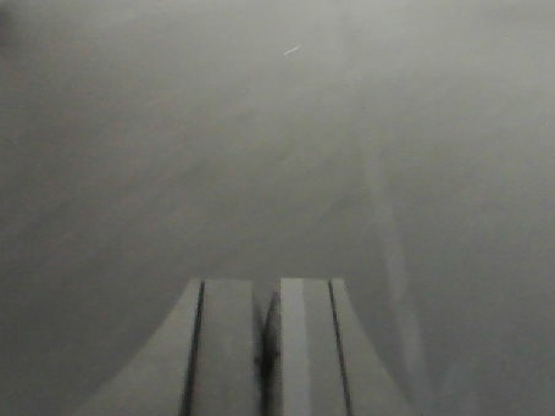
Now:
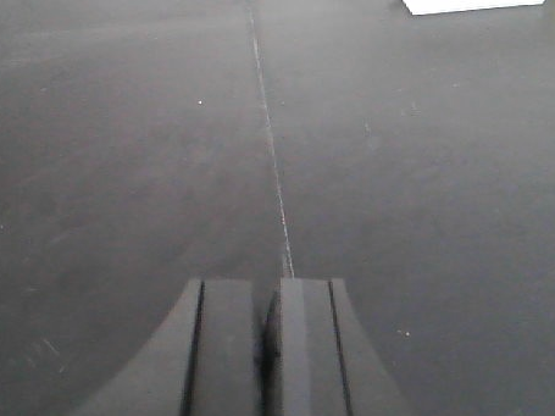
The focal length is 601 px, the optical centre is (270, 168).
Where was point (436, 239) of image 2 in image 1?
[493, 159]
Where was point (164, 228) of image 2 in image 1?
[266, 142]
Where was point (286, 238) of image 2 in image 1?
[366, 153]
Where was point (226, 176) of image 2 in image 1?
[315, 107]
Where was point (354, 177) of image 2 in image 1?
[425, 112]
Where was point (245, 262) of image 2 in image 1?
[333, 168]
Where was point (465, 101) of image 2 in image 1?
[527, 58]
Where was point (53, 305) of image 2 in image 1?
[184, 188]
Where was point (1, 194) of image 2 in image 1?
[134, 112]
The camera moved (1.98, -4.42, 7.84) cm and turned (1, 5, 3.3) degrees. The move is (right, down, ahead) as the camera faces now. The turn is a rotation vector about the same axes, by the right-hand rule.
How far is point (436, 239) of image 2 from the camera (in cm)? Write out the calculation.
In image 1: (493, 159)
Lens distortion: small
With the camera's turn undone = (493, 159) rotated by (-1, -5, -3.3) degrees = (434, 159)
Disparity in y = 159 - 239 = -80 px
Pixels from centre = 159 - 168 = -9 px
Depth = (focal length · move down - pixels from centre · move ahead) / disparity = (601 · (-4.42) - (-9) · 7.84) / (-80) = (-2656.42 - (-70.56)) / (-80) = -2585.86 / (-80) = 32.3 cm
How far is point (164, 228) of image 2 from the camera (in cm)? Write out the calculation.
In image 1: (266, 142)
Lens distortion: small
With the camera's turn undone = (266, 142) rotated by (-1, -5, -3.3) degrees = (212, 154)
Disparity in y = 154 - 228 = -74 px
Pixels from centre = 154 - 168 = -14 px
Depth = (focal length · move down - pixels from centre · move ahead) / disparity = (601 · (-4.42) - (-14) · 7.84) / (-74) = (-2656.42 - (-109.76)) / (-74) = -2546.66 / (-74) = 34.4 cm
